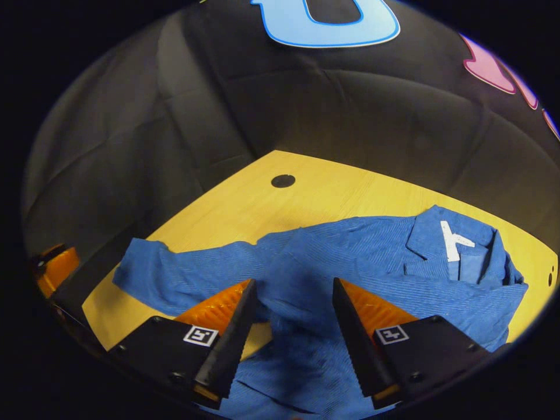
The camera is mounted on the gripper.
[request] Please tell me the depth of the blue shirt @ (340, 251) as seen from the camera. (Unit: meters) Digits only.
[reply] 0.244
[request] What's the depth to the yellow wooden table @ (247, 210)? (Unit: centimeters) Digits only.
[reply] 35.3
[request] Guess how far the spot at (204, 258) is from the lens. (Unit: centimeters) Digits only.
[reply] 27.6
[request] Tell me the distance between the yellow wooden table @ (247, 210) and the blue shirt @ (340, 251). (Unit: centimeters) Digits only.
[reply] 19.3
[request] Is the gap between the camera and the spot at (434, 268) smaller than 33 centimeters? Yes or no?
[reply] Yes.
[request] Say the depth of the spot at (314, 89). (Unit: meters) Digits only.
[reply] 0.322
